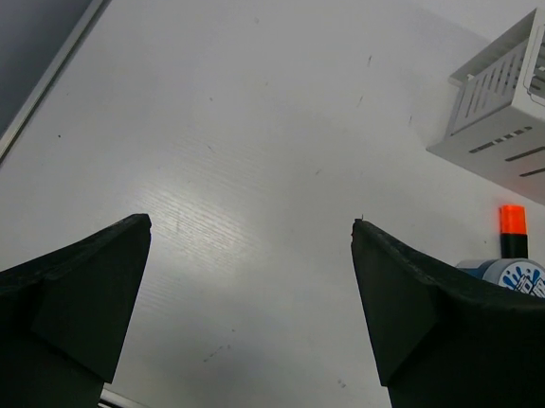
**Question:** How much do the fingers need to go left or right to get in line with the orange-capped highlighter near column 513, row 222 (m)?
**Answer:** 0.282m to the right

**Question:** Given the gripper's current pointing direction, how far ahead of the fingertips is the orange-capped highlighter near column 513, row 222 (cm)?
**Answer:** about 14.7cm

